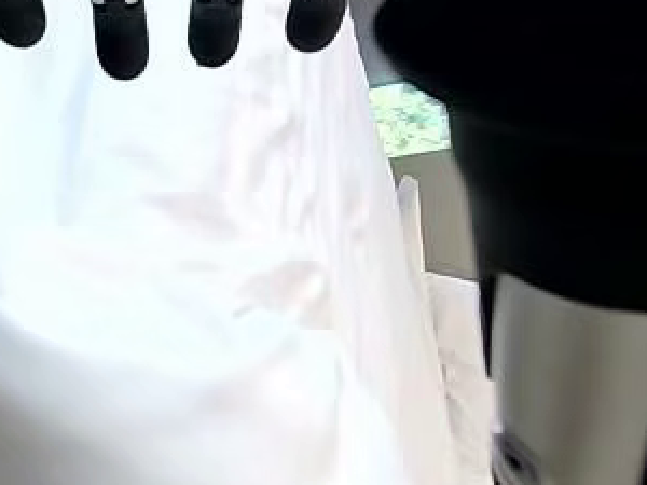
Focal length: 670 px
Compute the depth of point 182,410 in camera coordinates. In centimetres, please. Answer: approx. 26.4 centimetres
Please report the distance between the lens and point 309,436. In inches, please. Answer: approx. 11.8 inches
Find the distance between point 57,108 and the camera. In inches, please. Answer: approx. 13.7 inches
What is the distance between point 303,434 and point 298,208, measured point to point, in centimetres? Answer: approx. 14.2 centimetres
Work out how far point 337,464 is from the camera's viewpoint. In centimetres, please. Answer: approx. 30.9 centimetres
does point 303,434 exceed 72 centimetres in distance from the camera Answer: nope
